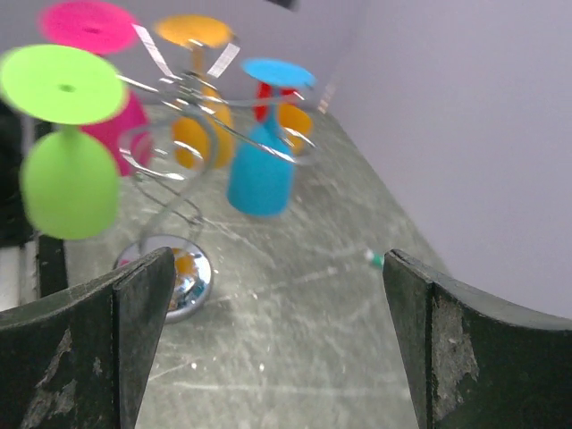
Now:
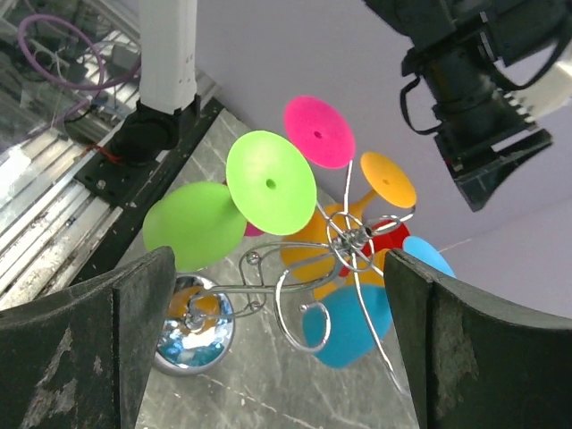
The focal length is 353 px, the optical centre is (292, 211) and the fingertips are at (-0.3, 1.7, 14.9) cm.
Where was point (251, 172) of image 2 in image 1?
[40, 88]
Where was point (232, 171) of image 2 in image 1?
[22, 97]
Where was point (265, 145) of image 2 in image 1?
[32, 59]
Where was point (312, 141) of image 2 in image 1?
[89, 38]
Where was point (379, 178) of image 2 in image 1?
[186, 35]
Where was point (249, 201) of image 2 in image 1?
[59, 111]
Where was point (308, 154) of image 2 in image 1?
[90, 48]
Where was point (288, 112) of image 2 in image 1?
[47, 27]
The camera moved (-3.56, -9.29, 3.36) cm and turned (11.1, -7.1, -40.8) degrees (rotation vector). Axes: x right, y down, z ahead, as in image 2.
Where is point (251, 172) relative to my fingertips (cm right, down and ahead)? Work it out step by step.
Same point in image 1: (40, 88)
Lens distortion: small
With the camera's turn undone = (40, 88) rotated by (-11.1, 7.1, 40.8) degrees = (212, 59)
Disparity in y = 59 - 172 = -113 px
Pixels from centre = 59 - 211 = -152 px
Depth = (focal length * move down - pixels from centre * move ahead) / disparity = (353 * (-9.29) - (-152) * 3.36) / (-113) = (-3279.37 - (-510.72)) / (-113) = -2768.65 / (-113) = 24.5 cm
Right of the camera = (x - centre x) * depth / focal length = (251 - 292) * 24.5 / 353 = -2.8 cm
Down from the camera = (y - centre y) * depth / focal length = (172 - 211) * 24.5 / 353 = -2.7 cm
Offset = (right, down, depth) - fingertips = (-2.8, -2.7, 24.5) - (-0.3, 1.7, 14.9) = (-2.5, -4.4, 9.6) cm
Would the fingertips close on that exact spot? no
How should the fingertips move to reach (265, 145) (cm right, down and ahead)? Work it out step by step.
Same point in image 1: (32, 59)
Lens distortion: small
With the camera's turn undone = (32, 59) rotated by (-11.1, 7.1, 40.8) degrees = (225, 38)
Disparity in y = 38 - 145 = -107 px
Pixels from centre = 38 - 211 = -173 px
Depth = (focal length * move down - pixels from centre * move ahead) / disparity = (353 * (-9.29) - (-173) * 3.36) / (-107) = (-3279.37 - (-581.28)) / (-107) = -2698.09 / (-107) = 25.2 cm
Right of the camera = (x - centre x) * depth / focal length = (265 - 292) * 25.2 / 353 = -1.9 cm
Down from the camera = (y - centre y) * depth / focal length = (145 - 211) * 25.2 / 353 = -4.7 cm
Offset = (right, down, depth) - fingertips = (-1.9, -4.7, 25.2) - (-0.3, 1.7, 14.9) = (-1.6, -6.4, 10.3) cm
Would the fingertips close on that exact spot? no
